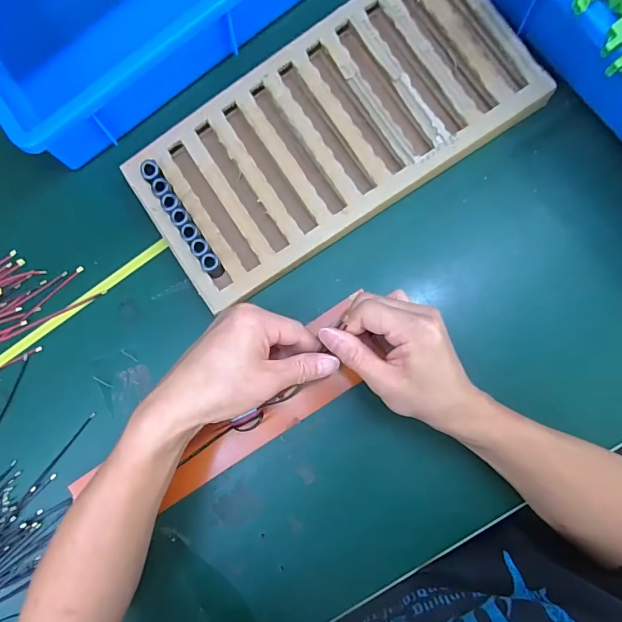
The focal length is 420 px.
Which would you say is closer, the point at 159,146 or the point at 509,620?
the point at 509,620

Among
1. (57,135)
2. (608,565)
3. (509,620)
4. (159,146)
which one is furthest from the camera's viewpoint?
(159,146)

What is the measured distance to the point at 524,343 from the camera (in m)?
0.41

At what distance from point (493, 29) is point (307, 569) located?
520mm

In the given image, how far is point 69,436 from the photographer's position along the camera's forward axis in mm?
392

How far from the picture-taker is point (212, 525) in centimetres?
37.7

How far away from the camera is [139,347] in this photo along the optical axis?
0.41 meters

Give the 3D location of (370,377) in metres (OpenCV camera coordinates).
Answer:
(0.044, 0.054, 0.329)

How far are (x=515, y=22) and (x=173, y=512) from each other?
54.9 cm

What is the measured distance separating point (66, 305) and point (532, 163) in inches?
18.59

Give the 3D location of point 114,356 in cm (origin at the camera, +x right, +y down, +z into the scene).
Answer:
(-20.0, 4.6, 40.4)

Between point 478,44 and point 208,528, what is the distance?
1.683 ft

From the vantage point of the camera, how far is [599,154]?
43.2cm

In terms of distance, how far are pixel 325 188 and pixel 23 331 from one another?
1.106ft

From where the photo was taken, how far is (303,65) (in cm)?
42.5

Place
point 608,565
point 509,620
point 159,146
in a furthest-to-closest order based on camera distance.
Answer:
point 159,146, point 608,565, point 509,620

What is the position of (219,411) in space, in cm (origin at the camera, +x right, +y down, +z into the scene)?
(-6.6, 7.3, 28.9)

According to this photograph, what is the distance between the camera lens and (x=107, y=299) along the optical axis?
417mm

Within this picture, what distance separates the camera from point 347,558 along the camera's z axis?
37.6 cm

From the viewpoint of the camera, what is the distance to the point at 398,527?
38.2 cm

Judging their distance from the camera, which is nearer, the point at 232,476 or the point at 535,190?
the point at 232,476

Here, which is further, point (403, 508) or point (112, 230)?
point (112, 230)

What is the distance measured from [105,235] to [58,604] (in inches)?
13.27
